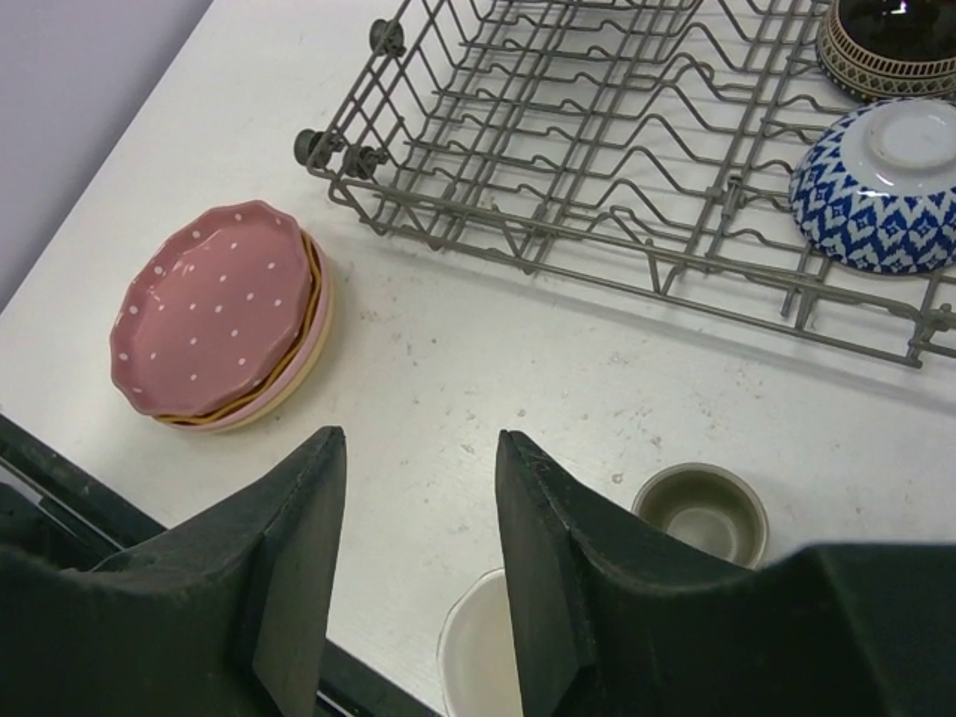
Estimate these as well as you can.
If you stood in front of the camera looking at it, would the pink dotted plate at (205,329) be on your right? Yes.
Going by the picture, should the pink dotted plate at (205,329) be shifted left or right to make it more off-centre? Left.
